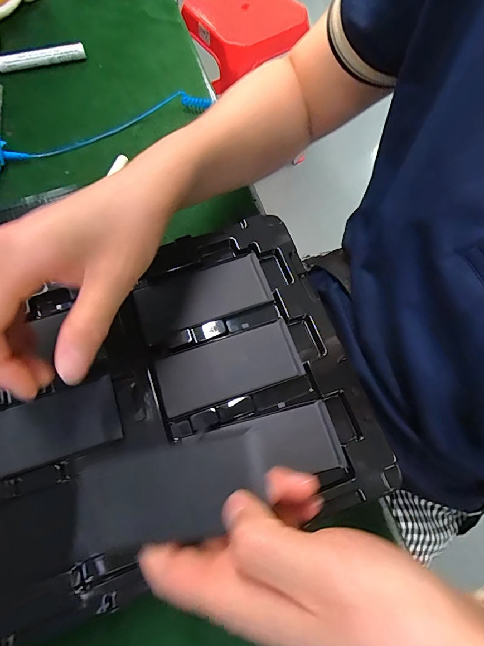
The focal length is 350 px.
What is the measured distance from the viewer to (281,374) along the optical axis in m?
0.249

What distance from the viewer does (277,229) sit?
0.283m

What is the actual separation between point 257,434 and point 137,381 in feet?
0.295

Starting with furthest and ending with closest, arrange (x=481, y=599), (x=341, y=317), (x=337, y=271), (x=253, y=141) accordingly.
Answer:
1. (x=337, y=271)
2. (x=341, y=317)
3. (x=253, y=141)
4. (x=481, y=599)

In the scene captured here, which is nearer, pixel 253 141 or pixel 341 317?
pixel 253 141

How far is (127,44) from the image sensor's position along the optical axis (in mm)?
447

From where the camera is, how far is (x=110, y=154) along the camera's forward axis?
0.400m

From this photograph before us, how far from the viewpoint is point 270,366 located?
251mm

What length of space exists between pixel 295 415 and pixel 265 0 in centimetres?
123.6

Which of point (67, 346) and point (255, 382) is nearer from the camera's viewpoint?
point (67, 346)

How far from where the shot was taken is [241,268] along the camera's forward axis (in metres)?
0.279

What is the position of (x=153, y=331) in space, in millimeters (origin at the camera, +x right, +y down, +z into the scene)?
(-64, 6, 257)

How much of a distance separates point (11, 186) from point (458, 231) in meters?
0.401

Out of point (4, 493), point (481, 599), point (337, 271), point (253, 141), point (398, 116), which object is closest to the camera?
point (481, 599)

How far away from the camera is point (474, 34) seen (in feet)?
0.589

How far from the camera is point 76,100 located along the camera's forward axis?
16.52 inches

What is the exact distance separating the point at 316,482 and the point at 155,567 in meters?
0.084

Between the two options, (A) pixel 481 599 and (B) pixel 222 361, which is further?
(B) pixel 222 361

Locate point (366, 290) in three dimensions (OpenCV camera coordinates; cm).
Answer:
(10.7, -2.8, 30.5)

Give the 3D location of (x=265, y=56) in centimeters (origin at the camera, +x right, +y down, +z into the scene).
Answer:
(6.5, -73.3, 97.5)

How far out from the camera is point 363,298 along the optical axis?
311mm

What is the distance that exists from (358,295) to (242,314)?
119 mm

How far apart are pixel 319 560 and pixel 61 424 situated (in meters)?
0.179
